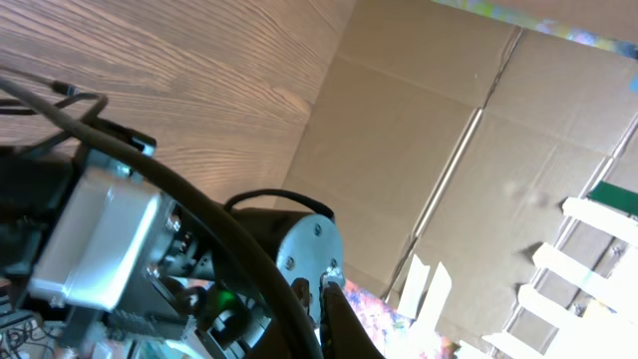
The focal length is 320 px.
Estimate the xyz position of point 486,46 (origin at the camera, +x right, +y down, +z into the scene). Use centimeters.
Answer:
(43.1, -34.5, 82.9)

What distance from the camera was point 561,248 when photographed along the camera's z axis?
80.0cm

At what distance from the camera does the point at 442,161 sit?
885 millimetres

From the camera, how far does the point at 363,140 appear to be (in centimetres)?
95.6

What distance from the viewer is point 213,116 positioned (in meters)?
0.621

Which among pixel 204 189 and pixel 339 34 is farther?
pixel 339 34

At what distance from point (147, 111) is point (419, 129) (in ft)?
2.228

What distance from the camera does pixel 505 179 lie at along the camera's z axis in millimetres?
833

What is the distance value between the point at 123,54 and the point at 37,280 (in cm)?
40.6

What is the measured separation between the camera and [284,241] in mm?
165

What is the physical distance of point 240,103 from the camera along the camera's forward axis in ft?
2.222

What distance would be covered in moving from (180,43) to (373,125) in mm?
586

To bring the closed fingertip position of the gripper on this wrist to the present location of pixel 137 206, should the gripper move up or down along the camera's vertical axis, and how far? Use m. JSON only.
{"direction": "up", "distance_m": 0.024}

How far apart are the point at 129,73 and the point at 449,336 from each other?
972mm

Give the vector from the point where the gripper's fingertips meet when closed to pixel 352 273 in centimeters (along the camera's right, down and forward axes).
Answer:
(10.0, 25.4, 89.8)

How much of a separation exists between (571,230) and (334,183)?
0.622 meters

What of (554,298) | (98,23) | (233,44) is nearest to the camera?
(98,23)

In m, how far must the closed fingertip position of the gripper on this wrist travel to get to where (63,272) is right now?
0.084

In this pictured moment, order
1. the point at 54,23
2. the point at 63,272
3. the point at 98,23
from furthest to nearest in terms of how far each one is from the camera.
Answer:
the point at 98,23, the point at 54,23, the point at 63,272

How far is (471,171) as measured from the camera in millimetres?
860

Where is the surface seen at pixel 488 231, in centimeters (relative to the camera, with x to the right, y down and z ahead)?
(44.8, 13.7, 85.4)

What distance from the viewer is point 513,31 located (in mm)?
806

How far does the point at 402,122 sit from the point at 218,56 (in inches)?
21.27

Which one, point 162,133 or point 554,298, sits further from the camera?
point 554,298

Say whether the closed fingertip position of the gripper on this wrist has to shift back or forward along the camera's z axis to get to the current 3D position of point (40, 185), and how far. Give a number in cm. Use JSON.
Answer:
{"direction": "forward", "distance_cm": 4.1}

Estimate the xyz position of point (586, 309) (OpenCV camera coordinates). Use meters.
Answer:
(0.657, 0.320, 0.790)

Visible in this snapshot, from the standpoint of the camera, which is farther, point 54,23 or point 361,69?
point 361,69
